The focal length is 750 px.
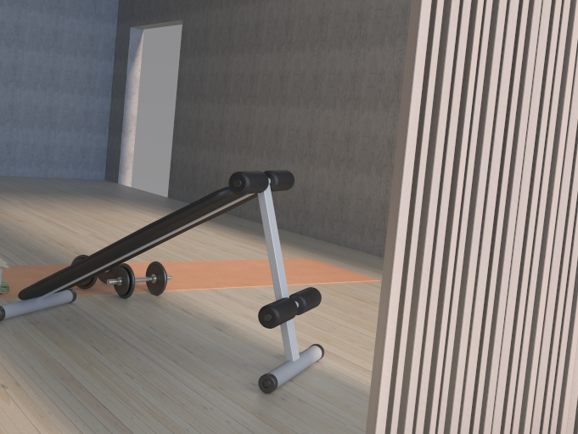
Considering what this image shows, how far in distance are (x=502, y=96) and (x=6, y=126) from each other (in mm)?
8952

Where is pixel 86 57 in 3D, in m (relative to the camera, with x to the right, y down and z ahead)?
(-2.69, -2.12, 9.78)

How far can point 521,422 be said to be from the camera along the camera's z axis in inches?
59.2

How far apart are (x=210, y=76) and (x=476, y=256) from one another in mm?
6920

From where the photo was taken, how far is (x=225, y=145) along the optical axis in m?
7.71

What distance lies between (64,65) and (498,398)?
360 inches

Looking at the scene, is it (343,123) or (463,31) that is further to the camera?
(343,123)

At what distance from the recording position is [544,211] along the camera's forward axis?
56.3 inches

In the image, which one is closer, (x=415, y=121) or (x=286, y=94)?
(x=415, y=121)

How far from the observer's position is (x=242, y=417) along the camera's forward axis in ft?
7.85

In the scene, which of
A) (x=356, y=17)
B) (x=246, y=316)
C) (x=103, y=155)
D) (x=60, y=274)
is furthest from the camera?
(x=103, y=155)

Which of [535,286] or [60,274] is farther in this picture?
[60,274]

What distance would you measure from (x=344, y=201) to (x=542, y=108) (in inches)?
190

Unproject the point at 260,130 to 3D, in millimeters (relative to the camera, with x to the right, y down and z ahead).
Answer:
(-278, -833, 7205)

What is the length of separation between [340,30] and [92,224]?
2613mm

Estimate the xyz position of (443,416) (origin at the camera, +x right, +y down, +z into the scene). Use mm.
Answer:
(266, 345, 1347)

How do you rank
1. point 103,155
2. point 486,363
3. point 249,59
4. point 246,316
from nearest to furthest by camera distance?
point 486,363, point 246,316, point 249,59, point 103,155

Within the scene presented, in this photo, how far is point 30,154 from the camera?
31.3ft

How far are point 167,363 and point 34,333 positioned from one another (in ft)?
2.00

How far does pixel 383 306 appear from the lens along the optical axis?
1.27 m

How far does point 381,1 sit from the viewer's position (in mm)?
5884

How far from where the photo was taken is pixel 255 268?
487 centimetres

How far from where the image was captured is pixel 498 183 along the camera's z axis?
1369 mm
